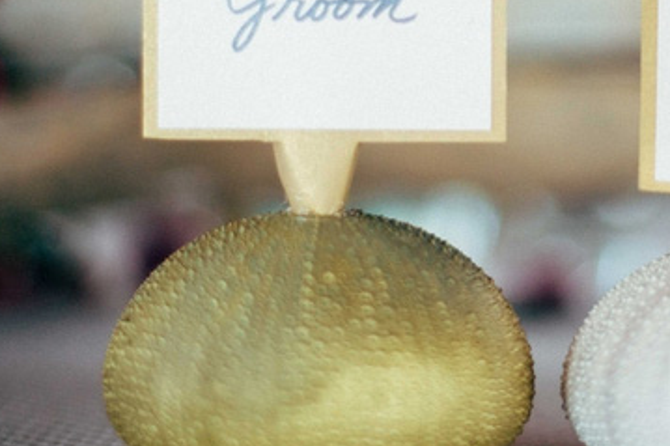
The gold-bordered place card located at (323, 19) and pixel (592, 183) sit about 35.8 cm from each other.
Of pixel (592, 183) and the gold-bordered place card located at (323, 19), nearest the camera position is the gold-bordered place card located at (323, 19).
From the lens, pixel (482, 178) is about 80.3 cm away.
The distance from the camera to pixel (277, 27) comes out to 44.8 cm.
